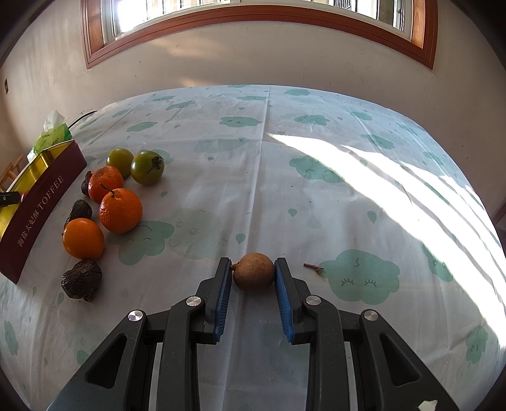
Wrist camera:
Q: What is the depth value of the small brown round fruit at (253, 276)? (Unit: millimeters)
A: I'd estimate 103 millimeters.
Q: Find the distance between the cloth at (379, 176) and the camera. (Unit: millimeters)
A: Looks like 192 millimeters.
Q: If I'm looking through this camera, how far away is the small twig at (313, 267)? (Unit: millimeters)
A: The small twig at (313, 267) sits about 128 millimeters away.
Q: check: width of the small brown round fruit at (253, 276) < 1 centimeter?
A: Nope
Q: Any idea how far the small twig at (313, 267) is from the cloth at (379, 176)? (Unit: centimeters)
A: Somewhere around 15.1 centimeters.
